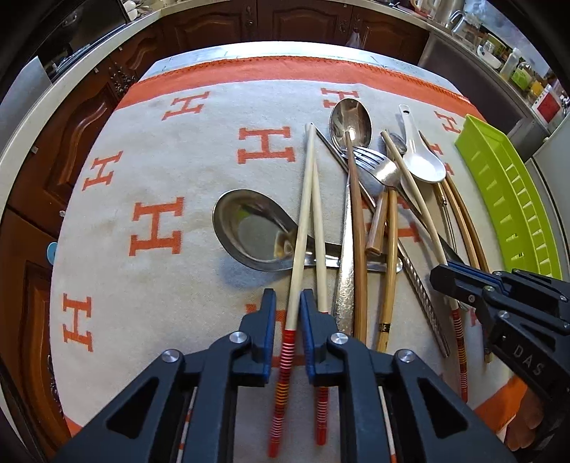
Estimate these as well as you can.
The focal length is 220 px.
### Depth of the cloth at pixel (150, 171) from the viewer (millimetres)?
158 millimetres

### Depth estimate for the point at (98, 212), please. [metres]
0.143 metres

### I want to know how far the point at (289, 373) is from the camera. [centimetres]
10.9 centimetres

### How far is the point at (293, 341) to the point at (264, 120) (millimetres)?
182 millimetres

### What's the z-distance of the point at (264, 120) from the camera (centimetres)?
18.1 centimetres

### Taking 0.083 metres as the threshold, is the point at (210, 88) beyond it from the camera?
Yes

